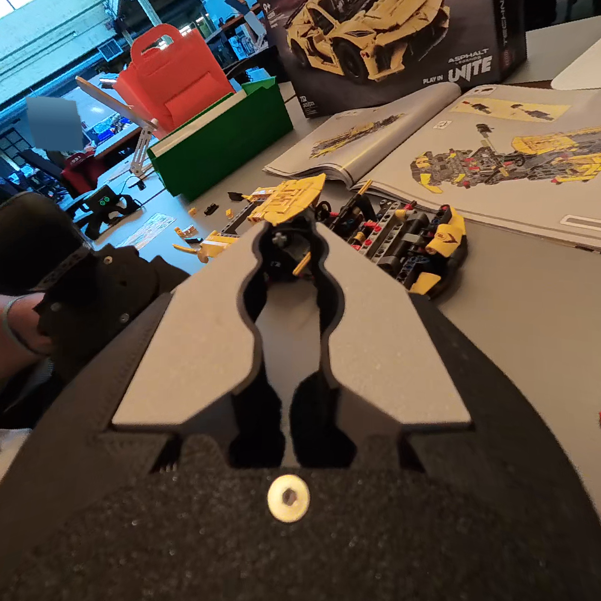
Between the green bin at 222,144 and the open instruction booklet at 506,170, the one that comes first in depth is the open instruction booklet.
The estimated distance from the open instruction booklet at 506,170 to the green bin at 222,144 is 504 mm.
The photo places the chassis at 396,236 at a depth of 268 mm.
In this photo, of point 119,172 and point 396,13, the one closer to the camera is point 396,13.
The distance between the lens and point 464,73 is 410 mm.
The camera sees point 521,418 at a depth of 68 mm.
In this image, the depth of point 414,84 is roughly 463 mm.
Weighing point 224,287 against point 280,208 for camera distance, the nearer is point 224,287.
